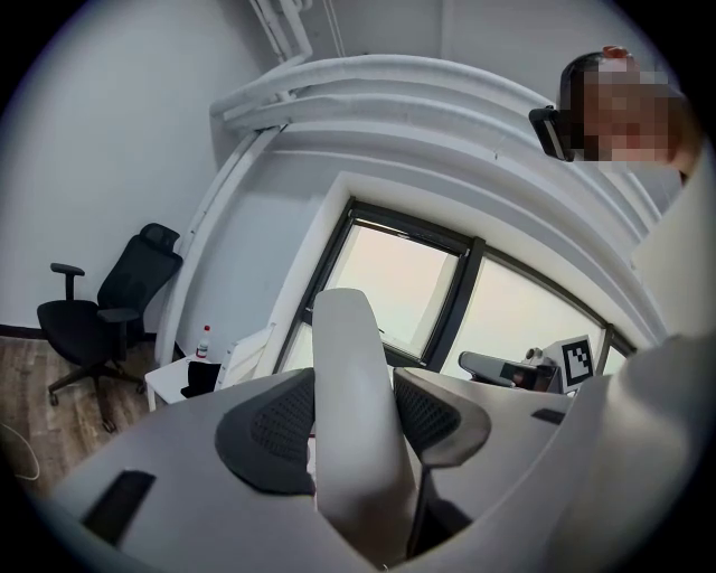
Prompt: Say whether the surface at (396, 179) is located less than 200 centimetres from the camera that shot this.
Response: yes

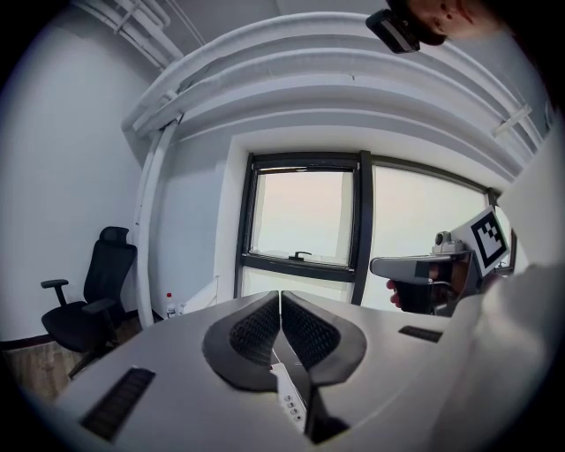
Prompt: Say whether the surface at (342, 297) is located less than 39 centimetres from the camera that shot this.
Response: no

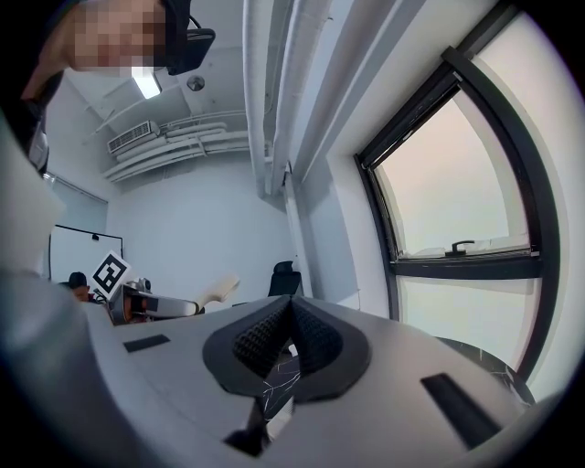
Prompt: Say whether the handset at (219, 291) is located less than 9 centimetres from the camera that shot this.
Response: no

